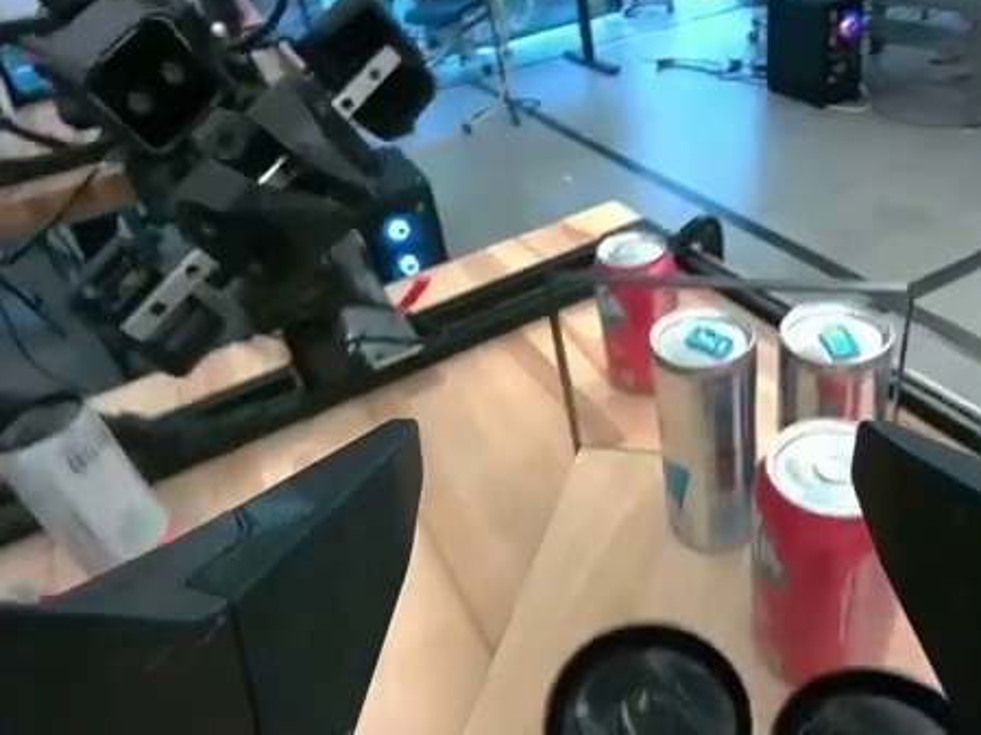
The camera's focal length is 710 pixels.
Hey, how wide's the canned beverage at (703, 339)? Tell me briefly.
The canned beverage at (703, 339) is roughly 1.9 inches across.
Estimate the camera's range to the red can at (822, 594). Tell me briefly.
The red can at (822, 594) sits 11.2 inches from the camera.
From this vantage point, how far off is the canned beverage at (703, 339)? Answer in a sentence.
The range from the camera to the canned beverage at (703, 339) is 13.9 inches.
distance the canned beverage at (703, 339) and the red can at (822, 594)
Answer in a sentence.
The direct distance between the canned beverage at (703, 339) and the red can at (822, 594) works out to 5.1 inches.
